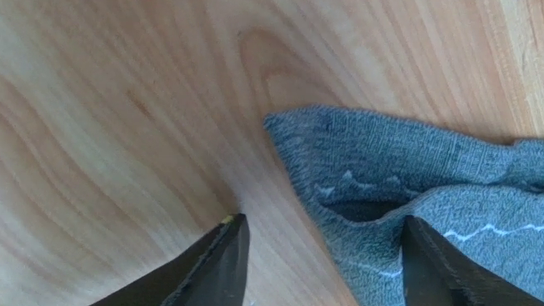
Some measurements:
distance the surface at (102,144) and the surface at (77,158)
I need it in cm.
0.7 centimeters.

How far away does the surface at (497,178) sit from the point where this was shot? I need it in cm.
18.4 centimeters.

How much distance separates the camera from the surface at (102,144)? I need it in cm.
13.0 centimeters.

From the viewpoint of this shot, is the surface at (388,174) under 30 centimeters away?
Yes.

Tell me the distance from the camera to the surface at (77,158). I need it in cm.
12.9 centimeters.

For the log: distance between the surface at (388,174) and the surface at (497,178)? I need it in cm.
4.9 centimeters.

